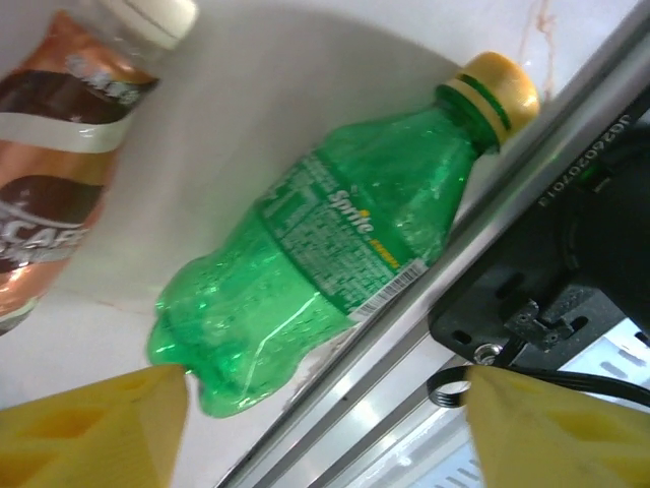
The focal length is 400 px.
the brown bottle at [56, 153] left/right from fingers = 9.1 centimetres to the left
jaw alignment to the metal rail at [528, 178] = 8.6 centimetres to the right and 2.1 centimetres up
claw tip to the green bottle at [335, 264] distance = 4.1 centimetres
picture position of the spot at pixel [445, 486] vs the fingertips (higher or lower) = lower
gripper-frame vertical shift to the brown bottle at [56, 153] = 4.0 centimetres up
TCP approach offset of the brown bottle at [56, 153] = 6.2 centimetres
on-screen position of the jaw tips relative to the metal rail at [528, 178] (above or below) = below
